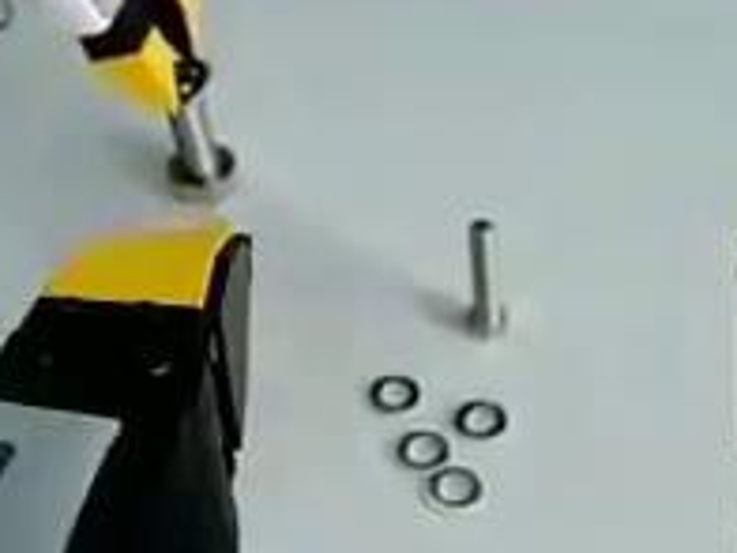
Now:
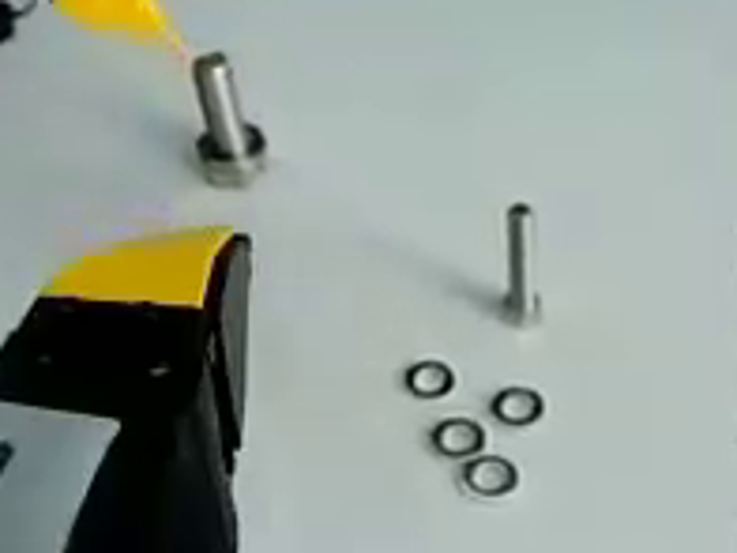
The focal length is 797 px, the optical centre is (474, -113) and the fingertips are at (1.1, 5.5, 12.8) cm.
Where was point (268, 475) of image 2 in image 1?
[256, 483]
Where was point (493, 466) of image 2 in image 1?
[457, 478]
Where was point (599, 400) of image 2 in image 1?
[565, 412]
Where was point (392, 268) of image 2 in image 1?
[360, 283]
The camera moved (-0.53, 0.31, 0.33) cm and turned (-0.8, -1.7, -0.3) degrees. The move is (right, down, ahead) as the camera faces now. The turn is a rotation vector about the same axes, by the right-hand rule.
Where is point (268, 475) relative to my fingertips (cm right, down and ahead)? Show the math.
Same point in image 1: (256, 483)
Lens distortion: too large to triangulate
Depth ≈ 21.5 cm
Right of the camera ≈ -7.2 cm
Down from the camera ≈ 20.6 cm
Offset = (right, down, depth) - fingertips = (-7.2, 20.6, 21.5) - (1.1, 5.5, 12.8) = (-8.3, 15.1, 8.7) cm
Between the fingers? no
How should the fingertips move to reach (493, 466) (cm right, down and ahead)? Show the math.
Same point in image 1: (457, 478)
Lens distortion: too large to triangulate
Depth ≈ 22.1 cm
Right of the camera ≈ 0.6 cm
Down from the camera ≈ 20.0 cm
Offset = (right, down, depth) - fingertips = (0.6, 20.0, 22.1) - (1.1, 5.5, 12.8) = (-0.5, 14.5, 9.3) cm
Between the fingers? no
